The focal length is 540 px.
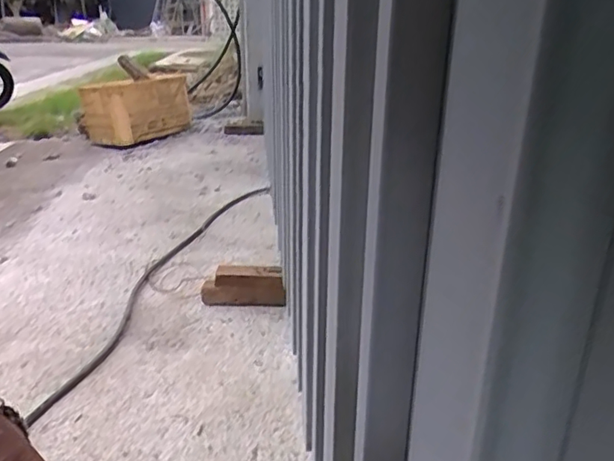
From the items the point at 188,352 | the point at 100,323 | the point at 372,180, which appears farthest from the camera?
the point at 100,323

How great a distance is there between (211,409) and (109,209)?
1207 mm

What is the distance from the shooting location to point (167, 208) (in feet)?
6.217

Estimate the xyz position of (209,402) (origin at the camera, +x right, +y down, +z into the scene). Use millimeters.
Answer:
(-169, 297, 927)

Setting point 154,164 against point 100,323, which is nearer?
point 100,323

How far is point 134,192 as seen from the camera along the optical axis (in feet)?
7.119

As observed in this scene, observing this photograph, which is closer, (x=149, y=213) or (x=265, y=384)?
(x=265, y=384)

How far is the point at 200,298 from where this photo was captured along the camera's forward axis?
4.147 feet

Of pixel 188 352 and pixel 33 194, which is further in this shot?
pixel 33 194

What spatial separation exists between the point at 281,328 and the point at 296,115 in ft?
4.531

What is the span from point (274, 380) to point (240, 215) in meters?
0.945

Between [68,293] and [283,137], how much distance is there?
1.231m

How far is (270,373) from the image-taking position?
100.9 centimetres

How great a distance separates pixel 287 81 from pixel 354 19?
2.351 meters

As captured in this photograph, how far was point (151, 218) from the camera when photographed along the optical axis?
1.817 meters

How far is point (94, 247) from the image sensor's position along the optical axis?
5.169 ft

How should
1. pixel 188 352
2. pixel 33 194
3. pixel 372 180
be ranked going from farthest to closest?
pixel 33 194
pixel 188 352
pixel 372 180

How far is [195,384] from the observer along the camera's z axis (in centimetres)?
97.1

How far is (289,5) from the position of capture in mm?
2576

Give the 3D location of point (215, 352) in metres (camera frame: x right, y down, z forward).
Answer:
(-0.181, 0.241, 1.066)

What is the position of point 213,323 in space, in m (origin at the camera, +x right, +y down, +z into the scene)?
(-0.204, 0.203, 1.171)

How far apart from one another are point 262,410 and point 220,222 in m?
0.935

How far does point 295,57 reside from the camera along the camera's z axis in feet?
8.043
